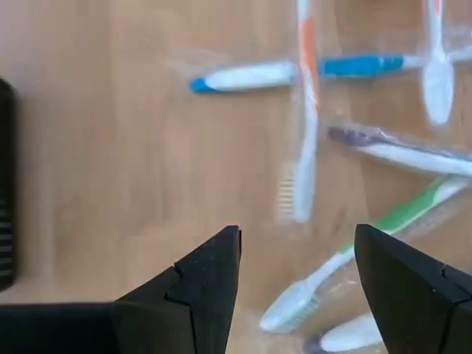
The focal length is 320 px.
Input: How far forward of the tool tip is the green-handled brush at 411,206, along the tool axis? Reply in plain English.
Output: In the gripper's forward direction, the gap from the tips to the green-handled brush at 411,206 measures 5 cm.
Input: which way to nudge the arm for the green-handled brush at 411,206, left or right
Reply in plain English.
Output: Aligning the TCP with the green-handled brush at 411,206 requires a shift to the right.
